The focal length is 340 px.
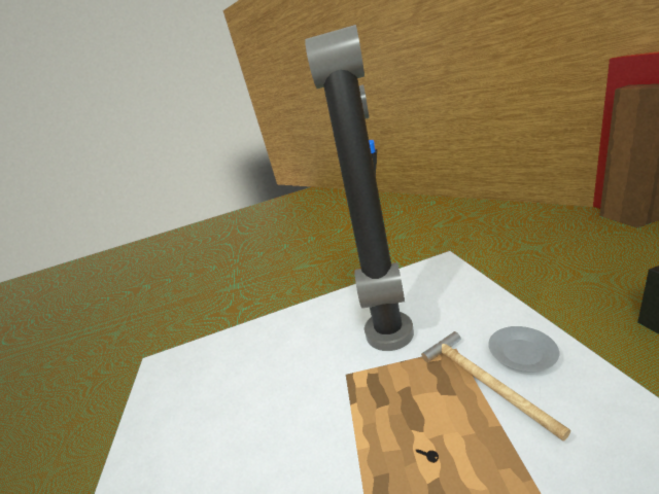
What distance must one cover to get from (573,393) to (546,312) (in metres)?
1.362

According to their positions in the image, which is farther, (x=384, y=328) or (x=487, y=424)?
(x=384, y=328)

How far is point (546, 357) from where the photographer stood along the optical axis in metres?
0.776

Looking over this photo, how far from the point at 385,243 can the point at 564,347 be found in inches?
18.83

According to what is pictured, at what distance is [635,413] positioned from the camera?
0.638 meters

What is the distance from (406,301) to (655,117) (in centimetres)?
215.7

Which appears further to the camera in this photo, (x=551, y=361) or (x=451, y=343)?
(x=451, y=343)

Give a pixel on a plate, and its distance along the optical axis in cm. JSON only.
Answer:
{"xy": [523, 348], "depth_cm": 81.8}

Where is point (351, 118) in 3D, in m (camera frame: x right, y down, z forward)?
(0.049, -0.285, 0.761)

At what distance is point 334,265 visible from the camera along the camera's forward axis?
9.472 ft

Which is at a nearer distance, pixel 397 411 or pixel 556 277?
pixel 397 411

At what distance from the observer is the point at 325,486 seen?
65.2cm

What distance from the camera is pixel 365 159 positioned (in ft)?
2.580

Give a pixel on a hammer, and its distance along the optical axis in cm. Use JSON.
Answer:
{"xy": [495, 385], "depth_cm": 72.6}

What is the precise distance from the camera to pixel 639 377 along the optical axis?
1.435 m

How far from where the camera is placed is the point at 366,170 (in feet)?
2.596

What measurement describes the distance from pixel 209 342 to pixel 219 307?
165.9cm

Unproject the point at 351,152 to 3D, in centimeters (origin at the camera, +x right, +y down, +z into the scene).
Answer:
(5.0, -21.4, 78.0)

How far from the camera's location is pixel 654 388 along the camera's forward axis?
1381 mm
